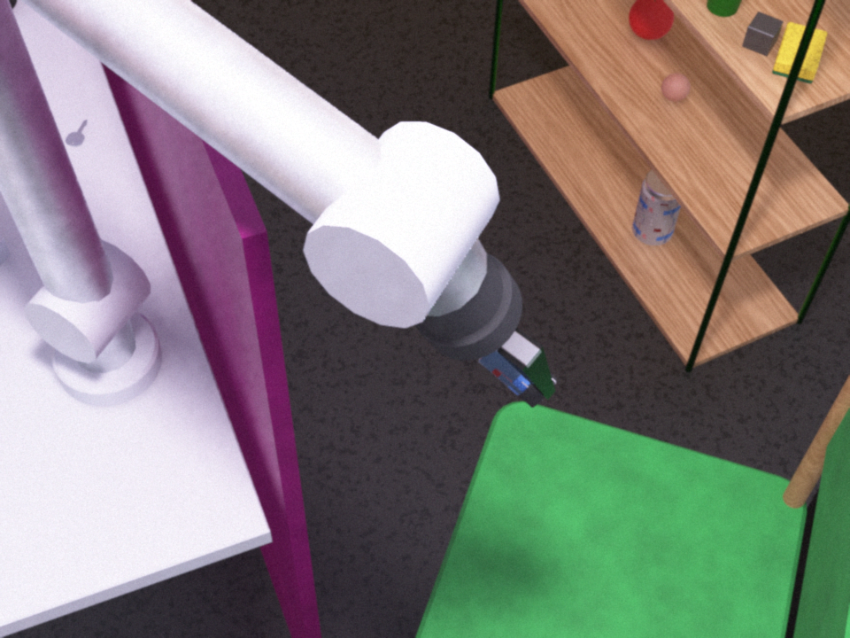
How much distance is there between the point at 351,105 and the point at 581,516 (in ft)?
4.28

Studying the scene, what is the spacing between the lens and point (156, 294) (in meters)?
1.55

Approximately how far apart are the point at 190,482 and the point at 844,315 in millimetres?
1416

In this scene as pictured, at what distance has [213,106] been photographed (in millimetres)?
839

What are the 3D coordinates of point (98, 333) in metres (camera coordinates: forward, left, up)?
(1.346, 0.353, -0.016)

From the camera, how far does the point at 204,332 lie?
1.71 meters

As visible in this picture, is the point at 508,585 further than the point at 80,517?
Yes

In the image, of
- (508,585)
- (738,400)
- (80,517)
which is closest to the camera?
(80,517)

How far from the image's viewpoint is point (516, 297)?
0.94m

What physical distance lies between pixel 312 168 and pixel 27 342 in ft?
2.65

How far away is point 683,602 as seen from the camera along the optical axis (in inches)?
59.72

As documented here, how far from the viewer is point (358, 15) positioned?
109.53 inches

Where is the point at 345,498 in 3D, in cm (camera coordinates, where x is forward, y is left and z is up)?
(209.8, 13.3, -30.2)

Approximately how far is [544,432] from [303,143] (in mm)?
900

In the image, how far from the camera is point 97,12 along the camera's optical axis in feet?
2.82

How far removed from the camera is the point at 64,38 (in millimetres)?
1811

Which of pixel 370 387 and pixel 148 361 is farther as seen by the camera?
pixel 370 387

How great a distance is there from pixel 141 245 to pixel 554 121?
1.22 m

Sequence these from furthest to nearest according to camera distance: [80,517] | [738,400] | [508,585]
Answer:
1. [738,400]
2. [508,585]
3. [80,517]

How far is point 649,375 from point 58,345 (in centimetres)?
118.8

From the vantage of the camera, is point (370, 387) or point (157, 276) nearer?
point (157, 276)

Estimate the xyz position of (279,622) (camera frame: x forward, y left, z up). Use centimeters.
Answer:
(197.1, 23.1, -48.0)

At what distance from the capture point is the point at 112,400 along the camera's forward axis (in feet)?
4.74
